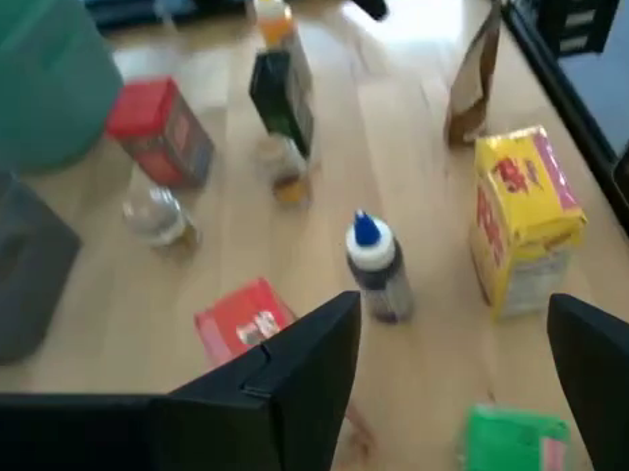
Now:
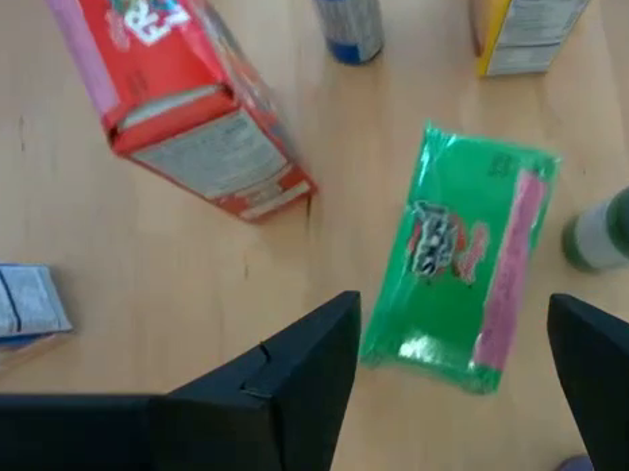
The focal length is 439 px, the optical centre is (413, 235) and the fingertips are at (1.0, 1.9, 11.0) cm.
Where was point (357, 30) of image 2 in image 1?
[394, 304]
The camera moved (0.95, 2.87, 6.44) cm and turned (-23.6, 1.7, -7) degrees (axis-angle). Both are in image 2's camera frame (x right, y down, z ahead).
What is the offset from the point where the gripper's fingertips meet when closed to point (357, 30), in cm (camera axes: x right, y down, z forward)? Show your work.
Same point in image 1: (394, 304)
Lens distortion: small
Without the rotation = (394, 304) rotated by (23.6, -1.7, 7) degrees = (383, 117)
Parallax in y = 117 - 30 = 87 px
Pixels from centre = 117 - 235 = -118 px
Depth = (focal length * move down - pixels from centre * move ahead) / parallax = (439 * 2.87 - (-118) * 6.44) / 87 = (1259.93 - (-759.92)) / 87 = 2019.85 / 87 = 23.2 cm
Right of the camera = (x - centre x) * depth / focal length = (357 - 413) * 23.2 / 439 = -3.0 cm
Down from the camera = (y - centre y) * depth / focal length = (30 - 235) * 23.2 / 439 = -10.8 cm
From the fingertips = (right, down, depth) - fingertips = (-3.0, -10.8, 23.2) - (1.0, 1.9, 11.0) = (-4.0, -12.7, 12.2) cm
Between the fingers? no
